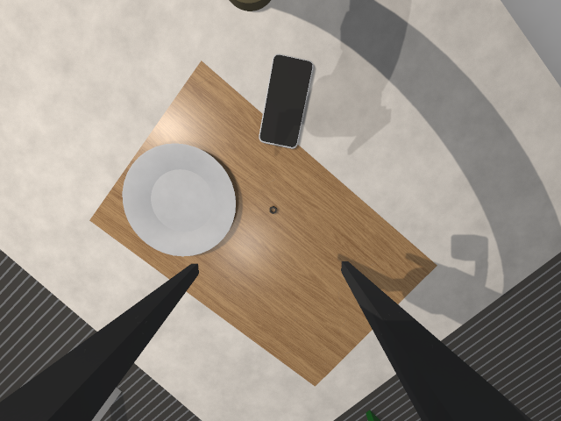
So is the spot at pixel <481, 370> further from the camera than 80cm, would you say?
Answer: Yes.
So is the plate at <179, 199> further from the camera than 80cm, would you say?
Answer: No.
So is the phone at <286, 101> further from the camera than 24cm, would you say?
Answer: Yes.
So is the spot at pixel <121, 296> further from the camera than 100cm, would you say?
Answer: No.
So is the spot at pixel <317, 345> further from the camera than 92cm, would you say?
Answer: No.
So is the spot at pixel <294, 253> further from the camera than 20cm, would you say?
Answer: Yes.
